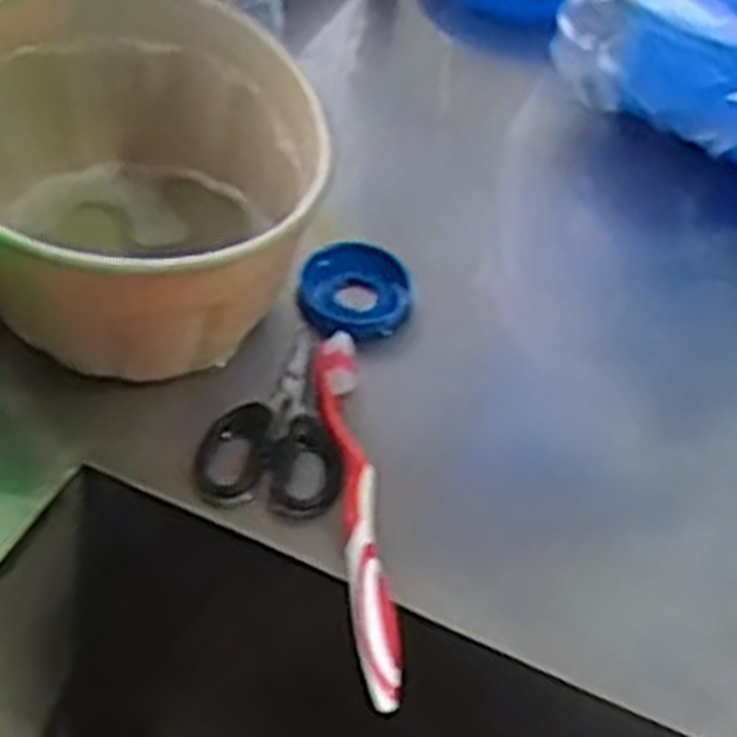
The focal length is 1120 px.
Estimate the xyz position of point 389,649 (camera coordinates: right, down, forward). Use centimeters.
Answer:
(0.8, 11.2, 44.3)

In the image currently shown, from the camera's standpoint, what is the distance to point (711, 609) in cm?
50.0

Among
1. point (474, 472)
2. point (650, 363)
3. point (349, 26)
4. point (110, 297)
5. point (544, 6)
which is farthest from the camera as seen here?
point (349, 26)

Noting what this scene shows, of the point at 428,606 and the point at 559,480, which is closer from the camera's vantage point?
the point at 428,606

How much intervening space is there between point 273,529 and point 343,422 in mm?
63

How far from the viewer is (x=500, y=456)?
55.3 centimetres

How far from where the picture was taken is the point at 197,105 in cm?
57.5

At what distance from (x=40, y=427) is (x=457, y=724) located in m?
0.308

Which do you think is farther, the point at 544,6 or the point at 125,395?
the point at 544,6

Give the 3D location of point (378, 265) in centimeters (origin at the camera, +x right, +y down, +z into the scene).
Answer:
(0.5, -5.3, 58.4)

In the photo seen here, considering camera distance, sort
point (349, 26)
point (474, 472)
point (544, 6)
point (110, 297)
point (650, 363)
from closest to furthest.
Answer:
point (110, 297) < point (474, 472) < point (650, 363) < point (544, 6) < point (349, 26)

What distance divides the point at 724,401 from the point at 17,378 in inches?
13.79

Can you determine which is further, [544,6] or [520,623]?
[544,6]

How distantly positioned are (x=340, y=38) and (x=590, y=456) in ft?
1.277

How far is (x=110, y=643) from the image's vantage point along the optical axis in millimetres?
704

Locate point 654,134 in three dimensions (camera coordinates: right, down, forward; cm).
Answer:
(17.4, -14.2, 68.4)

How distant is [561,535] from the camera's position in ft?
1.679

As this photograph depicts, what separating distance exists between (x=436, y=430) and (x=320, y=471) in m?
0.070

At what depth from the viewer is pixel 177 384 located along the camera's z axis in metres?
0.543

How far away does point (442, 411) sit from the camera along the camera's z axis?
56.6cm

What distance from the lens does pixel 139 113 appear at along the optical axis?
586mm

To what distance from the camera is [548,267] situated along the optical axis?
70.3 cm

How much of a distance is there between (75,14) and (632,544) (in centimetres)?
35.7
